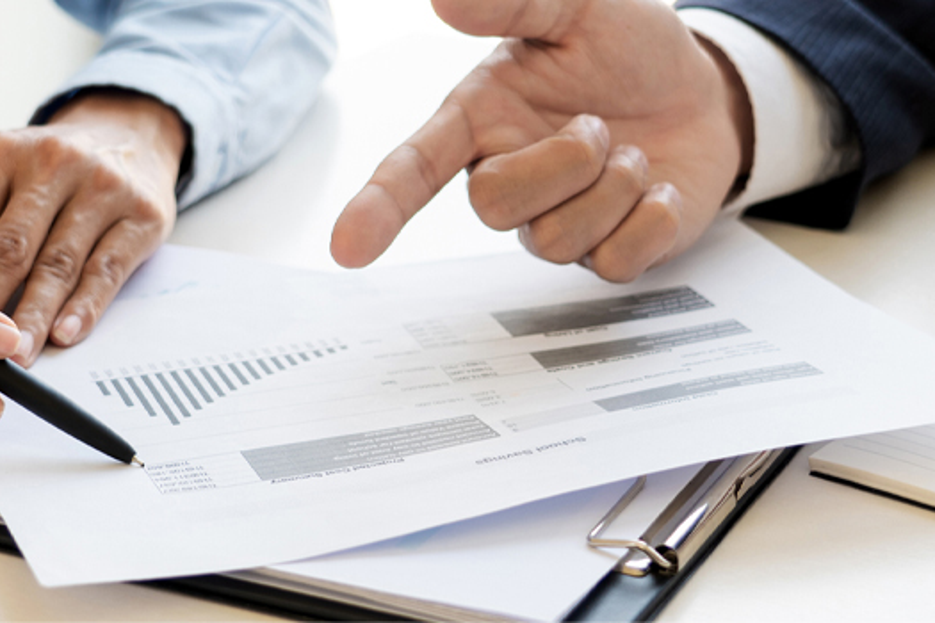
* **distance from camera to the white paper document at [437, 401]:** 39.7 cm.
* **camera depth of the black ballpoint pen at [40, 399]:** 36.1 cm.
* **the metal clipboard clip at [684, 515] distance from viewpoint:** 35.1 cm.
